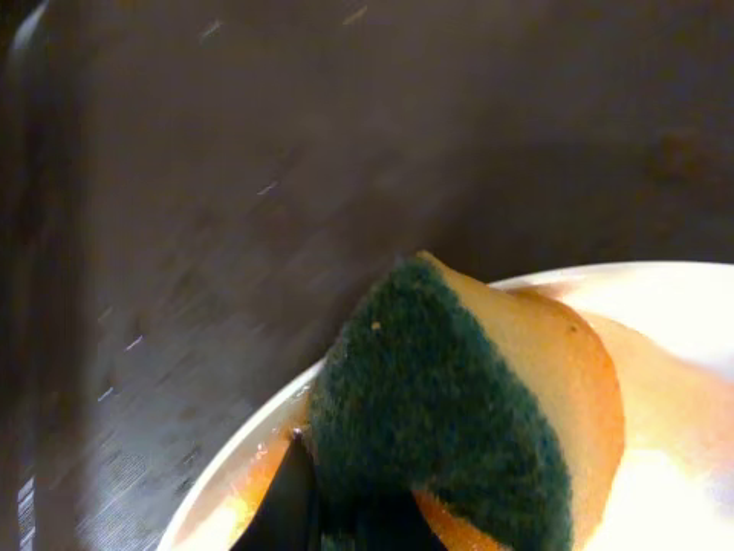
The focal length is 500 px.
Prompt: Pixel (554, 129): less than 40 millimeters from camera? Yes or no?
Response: no

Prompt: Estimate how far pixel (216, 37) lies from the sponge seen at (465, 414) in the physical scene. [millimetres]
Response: 85

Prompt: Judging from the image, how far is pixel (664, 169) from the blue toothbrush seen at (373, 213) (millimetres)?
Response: blue toothbrush not visible

